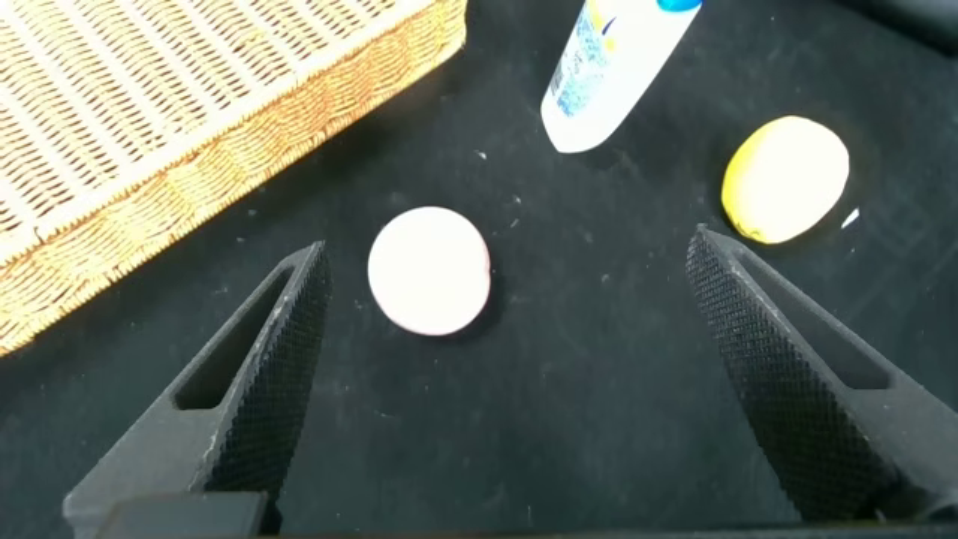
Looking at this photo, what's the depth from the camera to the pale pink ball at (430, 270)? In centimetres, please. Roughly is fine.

25 cm

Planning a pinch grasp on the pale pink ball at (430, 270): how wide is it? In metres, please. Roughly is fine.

0.06 m

